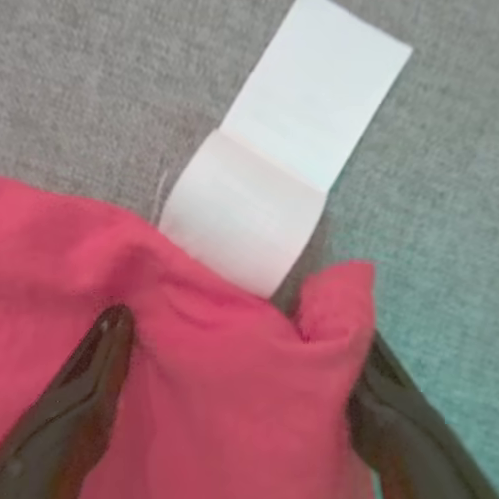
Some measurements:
(1) In the real world, how wide is the white tag? Tell me briefly.
Solution: Just about 0.026 m.
(2) Quick question, how long is the white tag? Tell me briefly.
Solution: around 0.059 m
(3) What's the range from the camera to the white tag? Tell me briefly.
Solution: Close to 0.097 m.
